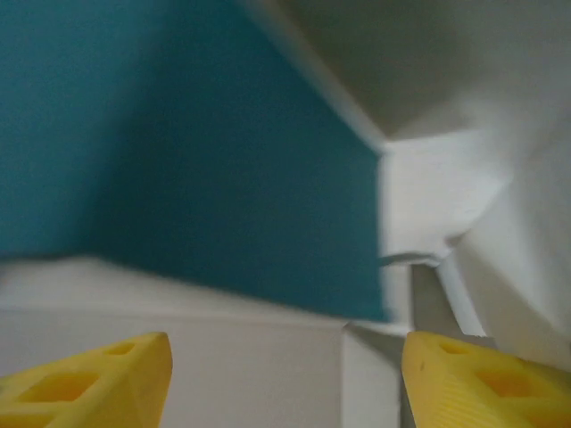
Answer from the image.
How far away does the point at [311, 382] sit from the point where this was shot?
14.1 cm
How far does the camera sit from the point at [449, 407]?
7.0 cm
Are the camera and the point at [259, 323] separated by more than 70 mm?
yes
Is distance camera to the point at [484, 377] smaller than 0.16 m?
yes
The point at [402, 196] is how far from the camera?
14.1 cm
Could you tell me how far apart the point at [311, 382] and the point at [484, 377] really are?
8.4 cm
